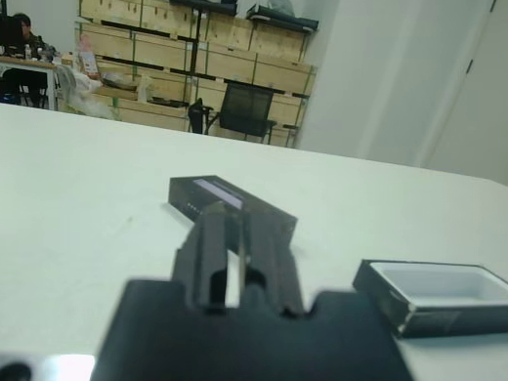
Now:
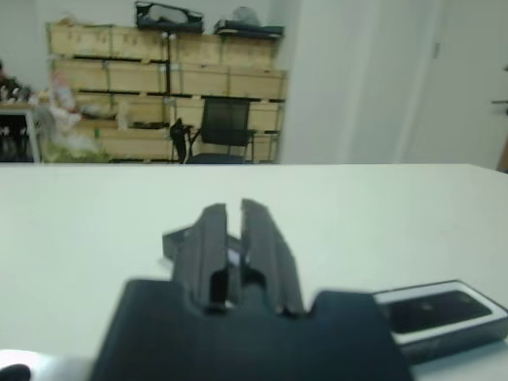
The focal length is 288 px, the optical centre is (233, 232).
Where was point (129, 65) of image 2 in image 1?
[156, 39]
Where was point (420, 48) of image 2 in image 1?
[453, 62]
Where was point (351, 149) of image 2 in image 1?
[367, 156]
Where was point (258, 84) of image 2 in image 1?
[284, 76]
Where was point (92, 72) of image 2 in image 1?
[118, 40]
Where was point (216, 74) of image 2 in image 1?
[242, 60]
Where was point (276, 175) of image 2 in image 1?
[293, 156]
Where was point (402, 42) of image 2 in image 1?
[437, 53]
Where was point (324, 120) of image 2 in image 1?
[345, 122]
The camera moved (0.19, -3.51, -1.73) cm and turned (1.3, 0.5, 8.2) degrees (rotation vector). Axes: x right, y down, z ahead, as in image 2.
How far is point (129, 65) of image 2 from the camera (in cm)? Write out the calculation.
Same point in image 1: (156, 39)
Lens distortion: small
Without the rotation = (156, 39) rotated by (-1.3, -0.5, -8.2) degrees = (128, 61)
Shift in y = 61 - 65 = -4 px, too small to triangulate
Depth: about 251.2 cm
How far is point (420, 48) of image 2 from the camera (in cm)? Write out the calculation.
Same point in image 1: (453, 62)
Lens distortion: small
Without the rotation = (453, 62) rotated by (-1.3, -0.5, -8.2) degrees = (421, 43)
Shift in y = 43 - 48 = -5 px, too small to triangulate
Depth: about 225.5 cm
